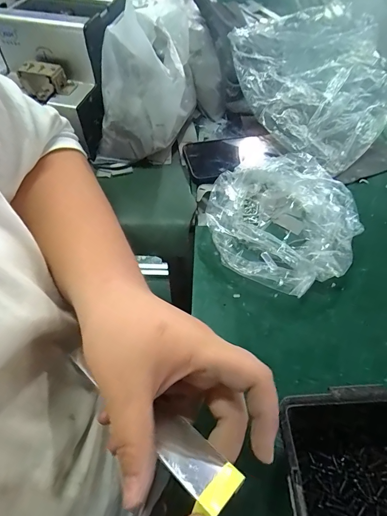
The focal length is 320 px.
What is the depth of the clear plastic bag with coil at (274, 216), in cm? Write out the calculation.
Endpoints: (206, 225), (362, 225)
Actual span ≈ 17.4 cm
Apparent span = 362 - 206 = 156 px
Distance from the camera = focal length · actual span / apparent span = 320 · 17.4 / 156 = 35.7 cm
